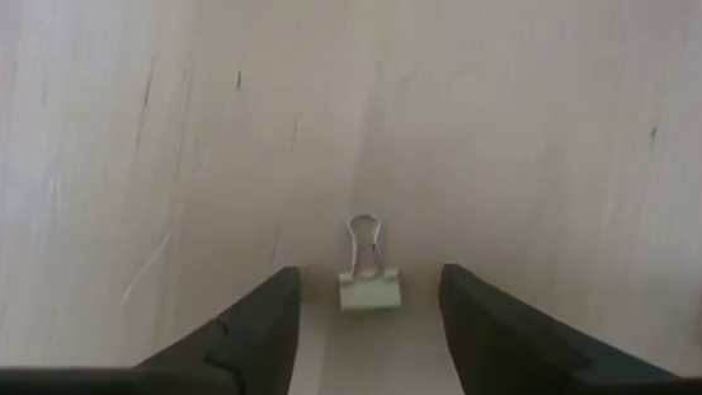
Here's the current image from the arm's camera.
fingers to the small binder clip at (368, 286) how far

0.7 centimetres

